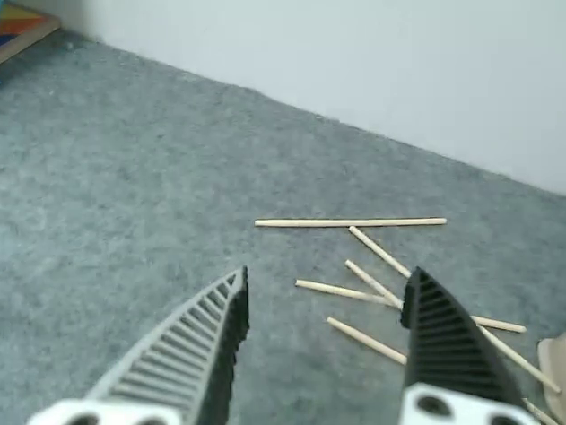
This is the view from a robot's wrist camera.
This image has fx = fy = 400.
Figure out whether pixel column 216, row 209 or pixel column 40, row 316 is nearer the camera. Pixel column 40, row 316.
